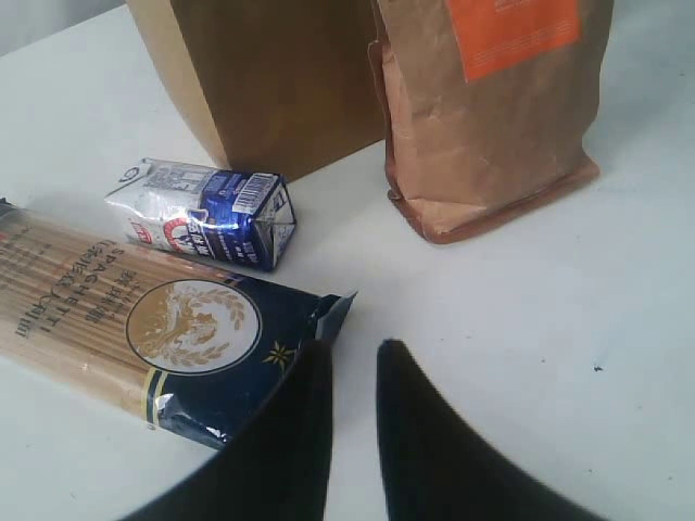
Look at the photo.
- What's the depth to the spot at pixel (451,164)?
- I'd say 282 mm.
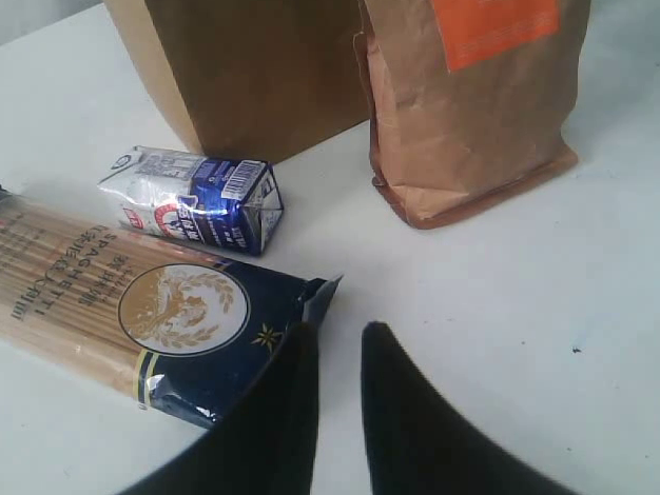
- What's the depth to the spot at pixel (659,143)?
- I'd say 337 mm.
